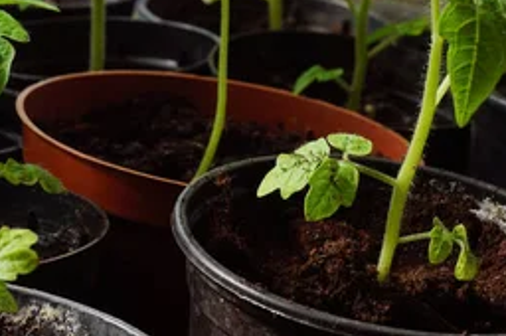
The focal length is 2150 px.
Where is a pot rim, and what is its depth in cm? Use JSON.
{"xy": [153, 74], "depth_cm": 72.2}
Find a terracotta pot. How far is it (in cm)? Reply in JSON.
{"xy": [192, 87], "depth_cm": 72.0}
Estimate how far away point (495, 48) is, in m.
0.51
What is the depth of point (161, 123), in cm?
70.0
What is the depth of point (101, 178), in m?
0.63
